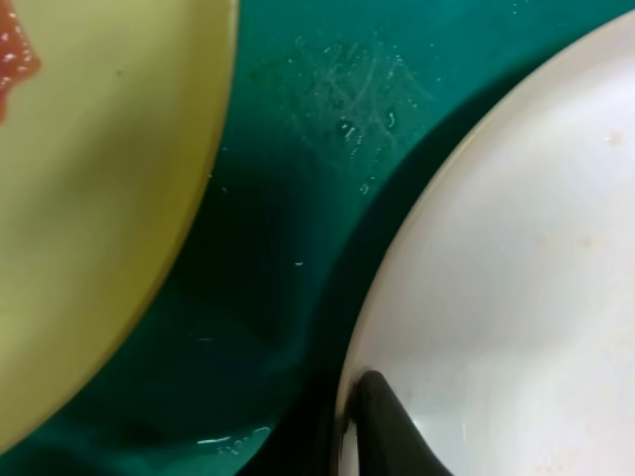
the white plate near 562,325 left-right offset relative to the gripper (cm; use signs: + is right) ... 5.5
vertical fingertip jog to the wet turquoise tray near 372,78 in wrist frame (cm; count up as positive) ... 6.3
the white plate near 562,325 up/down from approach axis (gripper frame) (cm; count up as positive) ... 0.5
